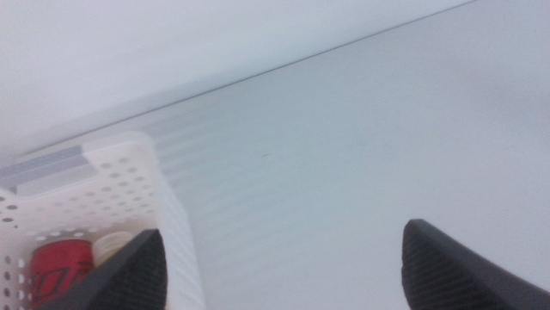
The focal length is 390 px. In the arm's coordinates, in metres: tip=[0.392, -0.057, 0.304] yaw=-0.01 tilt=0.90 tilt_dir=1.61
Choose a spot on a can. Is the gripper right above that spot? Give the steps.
Can: at (59, 263)
Spot straight below the gripper: below the picture
Error right in the picture ~ -0.227 m
Error up in the picture ~ 0.072 m
Picture right, in the arm's axes = (cos(yaw), sin(yaw)) = (cos(-0.01), sin(-0.01)) = (1.000, -0.010)
Picture up, in the arm's axes = (-sin(yaw), cos(yaw)) = (0.010, 1.000)
Move = error right * picture right + error up * picture up = -0.227 * (1.000, -0.010) + 0.072 * (0.010, 1.000) = (-0.226, 0.074) m
Target = tip + move = (0.392, -0.057) + (-0.226, 0.074) = (0.166, 0.017) m
Length of the move = sqrt((-0.226)**2 + 0.074**2) = 0.238 m
Lined up (within 0.02 m)? 0.238 >= 0.02, so no
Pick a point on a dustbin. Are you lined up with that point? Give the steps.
Dustbin: at (129, 164)
Spot straight below the gripper: below the picture
Error right in the picture ~ -0.132 m
Error up in the picture ~ 0.125 m
Picture right, in the arm's axes = (cos(yaw), sin(yaw)) = (cos(-0.01), sin(-0.01)) = (1.000, -0.010)
Picture up, in the arm's axes = (-sin(yaw), cos(yaw)) = (0.010, 1.000)
Move = error right * picture right + error up * picture up = -0.132 * (1.000, -0.010) + 0.125 * (0.010, 1.000) = (-0.131, 0.126) m
Target = tip + move = (0.392, -0.057) + (-0.131, 0.126) = (0.261, 0.069) m
Length of the move = sqrt((-0.131)**2 + 0.126**2) = 0.182 m
Lined up (within 0.02 m)? 0.182 >= 0.02, so no
